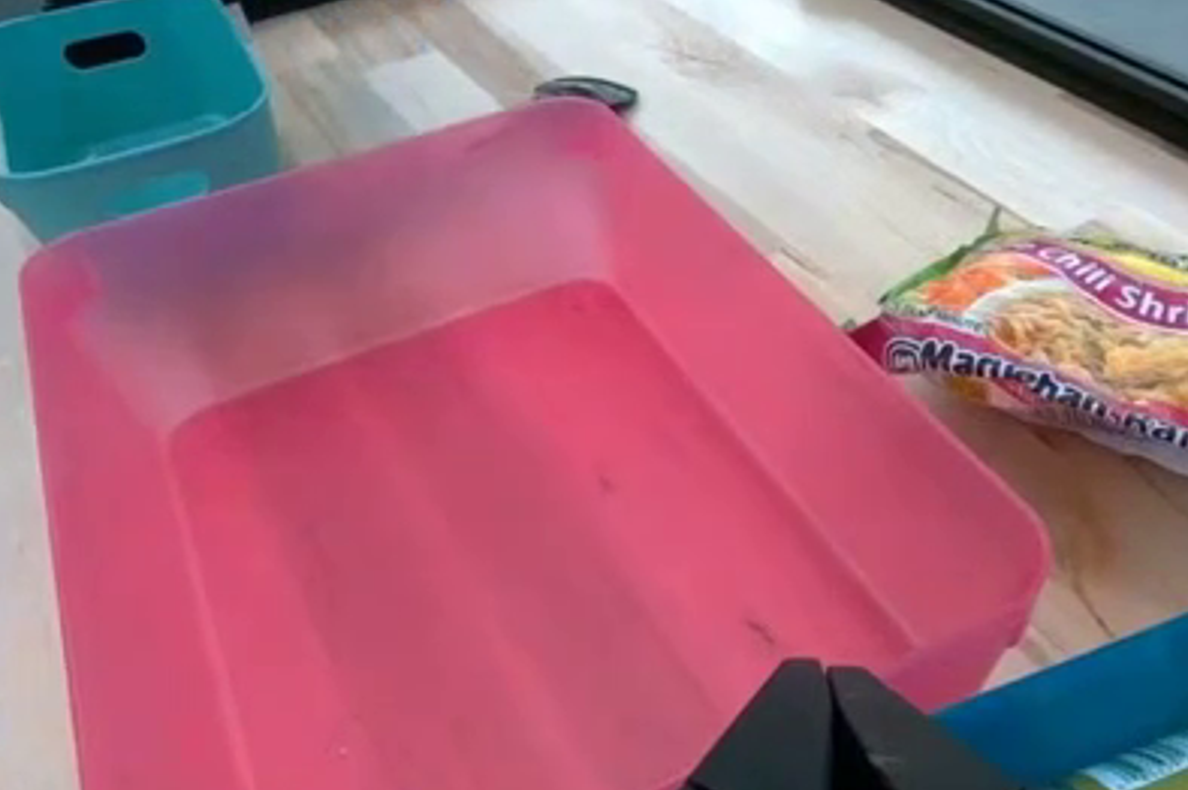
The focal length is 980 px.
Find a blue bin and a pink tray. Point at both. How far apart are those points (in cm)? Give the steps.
Blue bin: pixel (122, 82), depth ≈ 44.9 cm
Pink tray: pixel (489, 474), depth ≈ 31.7 cm
Difference across the image ≈ 27.9 cm
Depth difference = 44.9 - 31.7 = 13.2 cm
Distance = sqrt(difference across the image^2 + depth difference^2) = sqrt(27.9^2 + 13.2^2) = 30.9 cm
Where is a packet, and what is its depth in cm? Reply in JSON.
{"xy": [1162, 351], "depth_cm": 27.6}
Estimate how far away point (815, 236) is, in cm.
40.1
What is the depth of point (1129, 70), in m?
0.45
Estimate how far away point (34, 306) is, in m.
0.28
